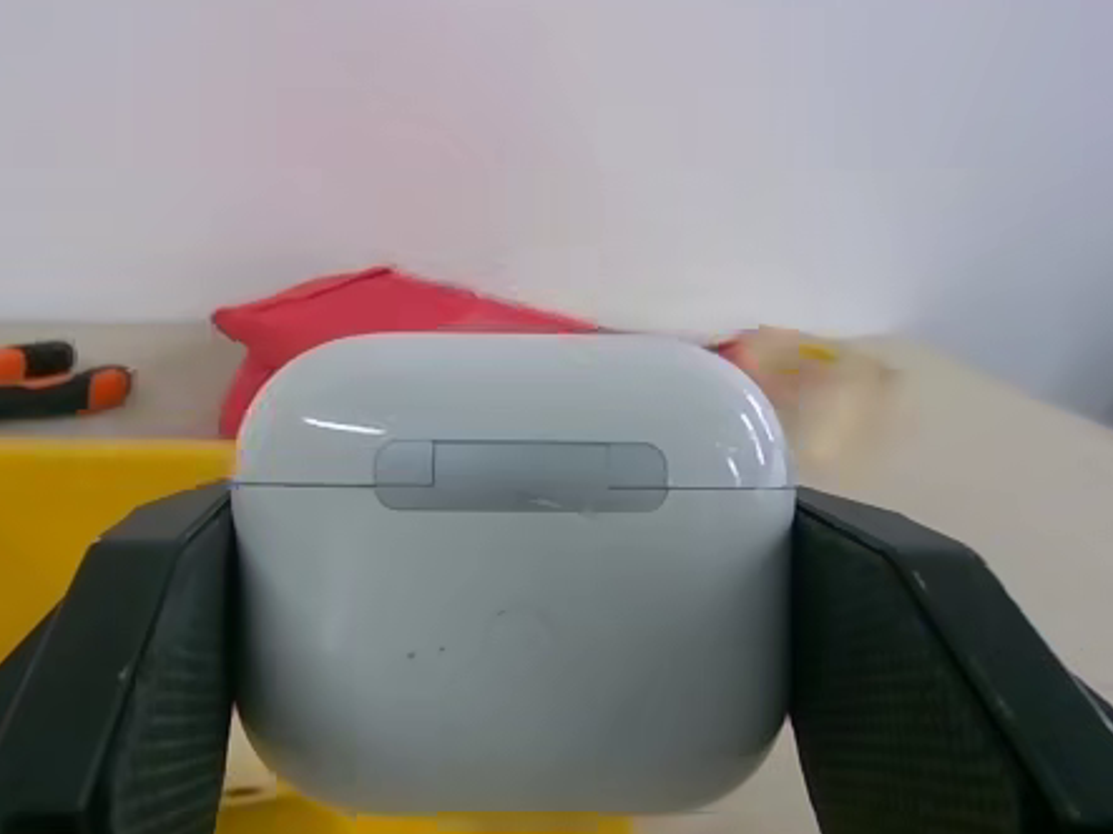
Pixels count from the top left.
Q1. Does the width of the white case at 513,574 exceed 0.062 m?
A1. No.

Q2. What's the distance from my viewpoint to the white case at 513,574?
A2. Roughly 0.085 m from the viewpoint.

